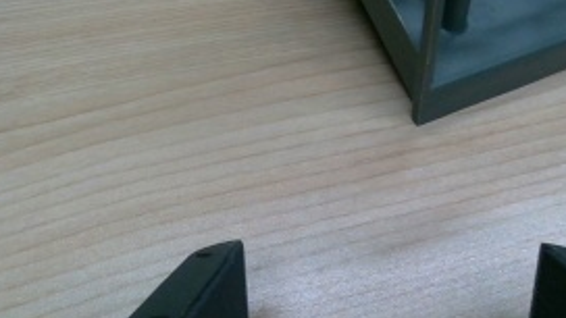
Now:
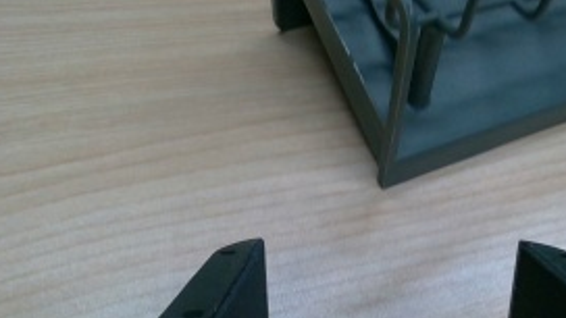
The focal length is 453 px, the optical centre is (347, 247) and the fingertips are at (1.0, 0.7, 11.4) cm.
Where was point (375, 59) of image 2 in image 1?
out of view
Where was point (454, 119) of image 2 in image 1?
[495, 43]
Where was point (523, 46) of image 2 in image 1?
out of view
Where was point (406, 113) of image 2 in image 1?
[440, 38]
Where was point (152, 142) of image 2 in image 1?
[172, 88]
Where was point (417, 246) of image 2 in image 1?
[457, 182]
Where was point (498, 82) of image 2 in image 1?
[543, 2]
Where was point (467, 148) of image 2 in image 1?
[509, 80]
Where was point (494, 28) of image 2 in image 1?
out of view
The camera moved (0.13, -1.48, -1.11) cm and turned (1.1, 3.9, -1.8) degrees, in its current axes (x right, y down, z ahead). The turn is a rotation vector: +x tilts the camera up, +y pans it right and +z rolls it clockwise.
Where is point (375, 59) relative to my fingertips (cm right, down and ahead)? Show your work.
In image 1: out of view, so can't triangulate
Depth ≈ 14.4 cm
Right of the camera = (x - centre x) * depth / focal length = (375 - 347) * 14.4 / 453 = 0.9 cm
Down from the camera = (y - centre y) * depth / focal length = (59 - 247) * 14.4 / 453 = -6.0 cm
From the fingertips = (right, down, depth) - fingertips = (0.9, -6.0, 14.4) - (1.0, 0.7, 11.4) = (-0.1, -6.7, 3.0) cm
Is that point where the fingertips would close? no
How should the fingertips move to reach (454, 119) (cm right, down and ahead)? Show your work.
In image 1: (495, 43)
Lens distortion: small
Corrected for the turn = (495, 43) rotated by (-1.1, -3.9, 1.8) degrees = (466, 61)
Shift in y = 61 - 119 = -58 px
Pixels from centre = 61 - 247 = -186 px
Depth = (focal length * move down - pixels from centre * move ahead) / shift = (453 * (-1.48) - (-186) * (-1.11)) / (-58) = (-670.44 - 206.46) / (-58) = -876.9 / (-58) = 15.1 cm
Right of the camera = (x - centre x) * depth / focal length = (454 - 347) * 15.1 / 453 = 3.6 cm
Down from the camera = (y - centre y) * depth / focal length = (119 - 247) * 15.1 / 453 = -4.3 cm
From the fingertips = (right, down, depth) - fingertips = (3.6, -4.3, 15.1) - (1.0, 0.7, 11.4) = (2.6, -5.0, 3.7) cm
Is that point where the fingertips would close? no
